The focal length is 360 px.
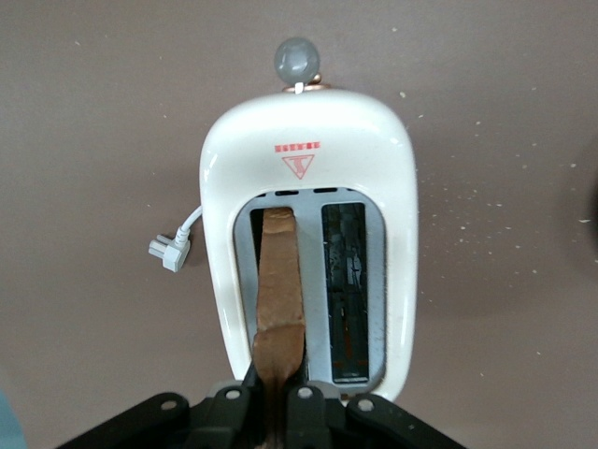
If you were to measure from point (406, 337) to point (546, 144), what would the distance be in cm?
24.5

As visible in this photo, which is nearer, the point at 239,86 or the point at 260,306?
the point at 260,306

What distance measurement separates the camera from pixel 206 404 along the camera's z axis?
11.7 cm

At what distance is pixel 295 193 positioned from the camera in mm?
206

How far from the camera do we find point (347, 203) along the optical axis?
213mm

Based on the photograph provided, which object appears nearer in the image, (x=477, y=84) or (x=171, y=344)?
(x=477, y=84)

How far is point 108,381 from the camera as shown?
0.459m

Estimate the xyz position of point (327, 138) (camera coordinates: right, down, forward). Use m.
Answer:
(0.013, -0.047, 0.189)

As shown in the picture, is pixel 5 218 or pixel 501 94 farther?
pixel 5 218

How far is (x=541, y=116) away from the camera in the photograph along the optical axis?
33.1 centimetres

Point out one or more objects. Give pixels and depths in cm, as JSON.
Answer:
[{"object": "slice", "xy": [278, 290], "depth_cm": 16.2}]

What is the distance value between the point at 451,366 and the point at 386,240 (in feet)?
0.981

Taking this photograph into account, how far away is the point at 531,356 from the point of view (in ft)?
1.371

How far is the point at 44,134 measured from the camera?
35.6cm

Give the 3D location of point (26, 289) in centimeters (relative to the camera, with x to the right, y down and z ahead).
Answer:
(-32.0, 7.1, 41.8)

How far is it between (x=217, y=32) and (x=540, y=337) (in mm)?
466

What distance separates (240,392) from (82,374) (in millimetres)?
446

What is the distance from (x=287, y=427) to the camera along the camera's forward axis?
95mm
